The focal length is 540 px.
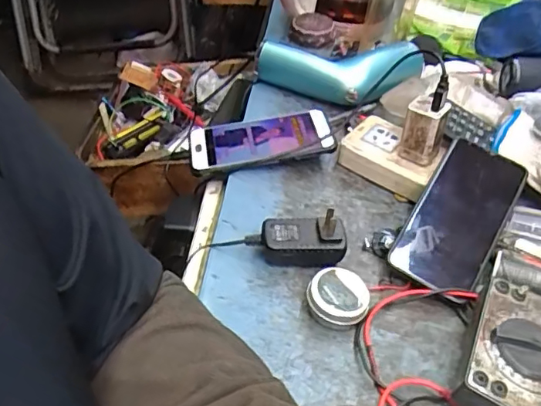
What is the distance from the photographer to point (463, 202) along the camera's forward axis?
0.52 m

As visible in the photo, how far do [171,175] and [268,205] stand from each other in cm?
24.9

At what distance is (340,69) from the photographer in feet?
2.17

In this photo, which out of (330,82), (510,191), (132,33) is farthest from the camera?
(132,33)

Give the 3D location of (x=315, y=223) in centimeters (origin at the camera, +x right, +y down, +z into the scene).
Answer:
(4.0, 1.8, 49.1)

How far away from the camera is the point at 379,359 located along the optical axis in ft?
1.42

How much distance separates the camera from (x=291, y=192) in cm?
56.3

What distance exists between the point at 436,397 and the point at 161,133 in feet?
1.91

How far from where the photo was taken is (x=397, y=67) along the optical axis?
63.2 centimetres

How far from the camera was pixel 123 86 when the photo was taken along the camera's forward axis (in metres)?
0.93

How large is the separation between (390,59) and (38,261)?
511 millimetres

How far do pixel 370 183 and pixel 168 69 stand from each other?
0.53 metres

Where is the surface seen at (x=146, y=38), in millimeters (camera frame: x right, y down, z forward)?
(-448, -594, 1954)

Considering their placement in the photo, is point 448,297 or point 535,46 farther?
point 535,46

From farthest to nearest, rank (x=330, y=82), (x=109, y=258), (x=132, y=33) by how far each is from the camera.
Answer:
(x=132, y=33) → (x=330, y=82) → (x=109, y=258)

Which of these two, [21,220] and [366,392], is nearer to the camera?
[21,220]

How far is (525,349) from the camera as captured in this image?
15.19 inches

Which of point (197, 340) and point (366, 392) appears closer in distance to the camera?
point (197, 340)

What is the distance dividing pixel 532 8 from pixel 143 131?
0.58 m

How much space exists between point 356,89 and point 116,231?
428 mm

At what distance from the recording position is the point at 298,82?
0.68 metres

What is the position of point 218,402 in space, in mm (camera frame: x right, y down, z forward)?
(-27, 105, 286)

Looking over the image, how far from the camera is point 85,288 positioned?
288mm
